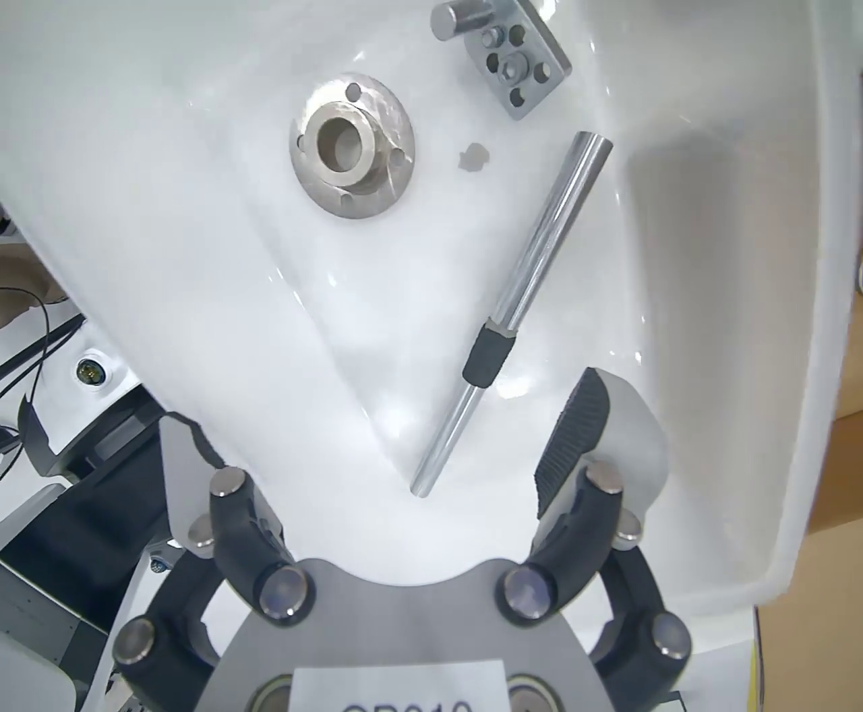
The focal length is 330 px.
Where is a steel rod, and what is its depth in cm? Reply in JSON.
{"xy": [525, 296], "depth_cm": 16.0}
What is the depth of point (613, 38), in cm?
12.1
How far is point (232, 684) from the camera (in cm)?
4.7
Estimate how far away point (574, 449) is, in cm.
8.4
